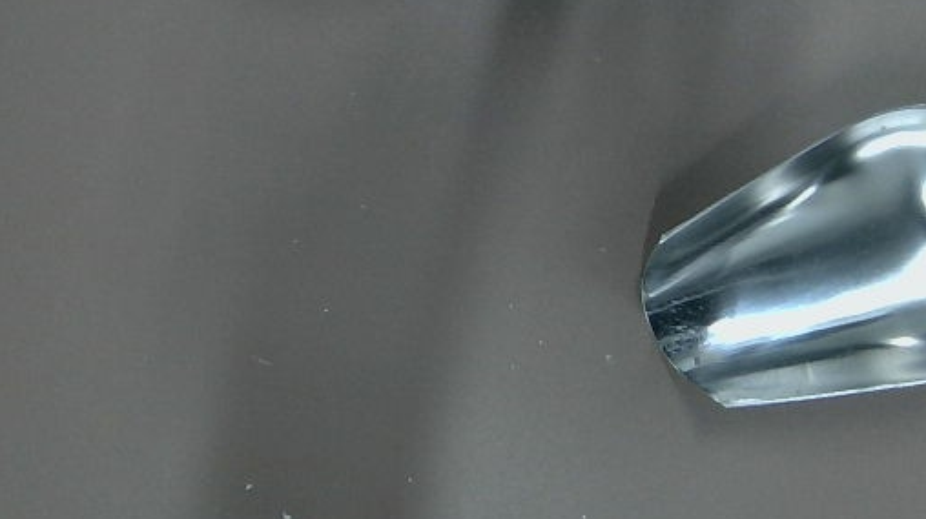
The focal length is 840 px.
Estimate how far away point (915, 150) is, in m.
0.31
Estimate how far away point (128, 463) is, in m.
0.34
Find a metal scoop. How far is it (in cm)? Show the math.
Position in the image: (853, 259)
Edge pixels: (829, 136), (867, 392)
Size in pixels = √((867 − 829)² + (392 − 136)²) = 259 px
Actual size ≈ 9.8 cm
Depth = focal length × actual size ÷ size in pixels = 840 × 9.8 ÷ 259 = 31.8 cm
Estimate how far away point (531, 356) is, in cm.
33.7
